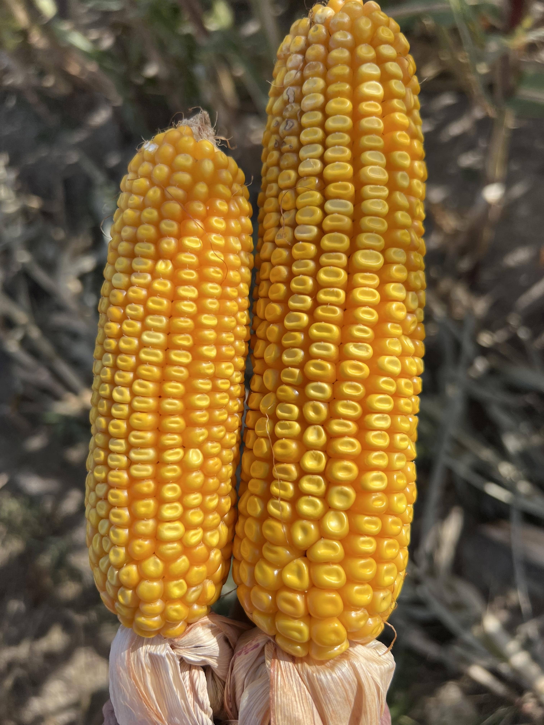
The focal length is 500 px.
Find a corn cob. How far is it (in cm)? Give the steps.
Pixel: (169, 382)
Edge pixels: (151, 636), (201, 114)
Span in pixels = √((201 − 151)² + (636 − 114)²) = 524 px
Physical span ≈ 17.0 cm
Distance from the camera = focal length × physical span ÷ span in pixels = 500 × 17.0 ÷ 524 = 16.2 cm
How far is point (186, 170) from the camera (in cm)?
16.0
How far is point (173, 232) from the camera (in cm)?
16.1
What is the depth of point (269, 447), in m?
0.16
